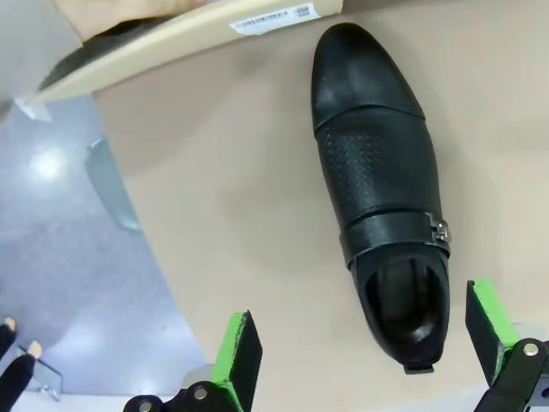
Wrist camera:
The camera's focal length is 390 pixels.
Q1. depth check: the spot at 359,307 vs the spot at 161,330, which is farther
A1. spot at 161,330

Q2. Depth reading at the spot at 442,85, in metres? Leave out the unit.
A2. 0.289

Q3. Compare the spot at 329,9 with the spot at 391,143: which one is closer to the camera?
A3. spot at 329,9

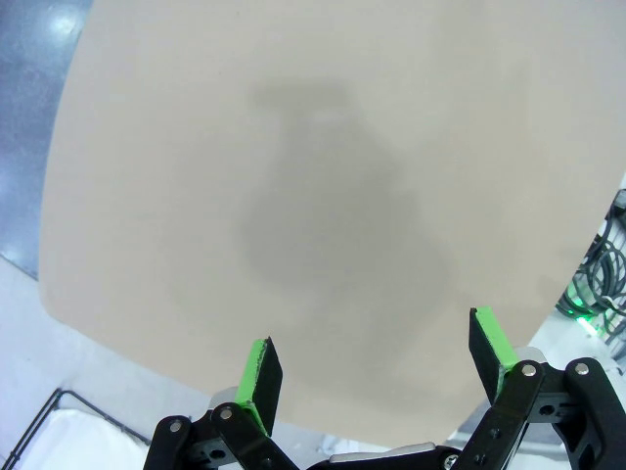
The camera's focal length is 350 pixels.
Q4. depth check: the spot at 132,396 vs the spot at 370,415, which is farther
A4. spot at 132,396

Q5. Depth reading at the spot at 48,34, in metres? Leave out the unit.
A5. 1.004

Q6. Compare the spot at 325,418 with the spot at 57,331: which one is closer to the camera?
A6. spot at 325,418

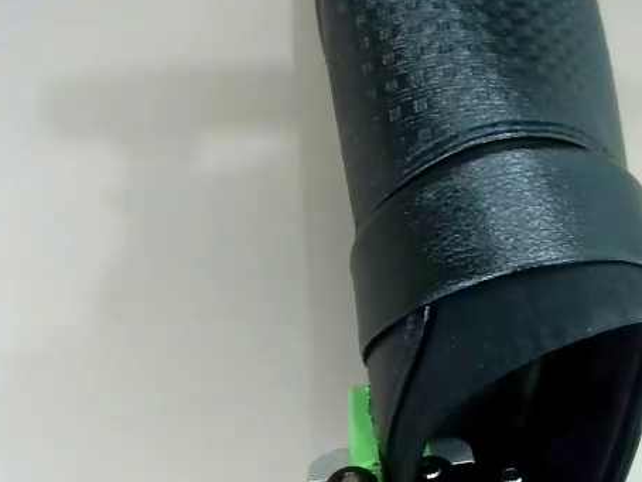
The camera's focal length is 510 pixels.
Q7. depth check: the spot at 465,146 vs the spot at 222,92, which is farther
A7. spot at 222,92

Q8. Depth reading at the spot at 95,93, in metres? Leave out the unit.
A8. 0.146

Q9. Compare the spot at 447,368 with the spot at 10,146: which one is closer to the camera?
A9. spot at 447,368

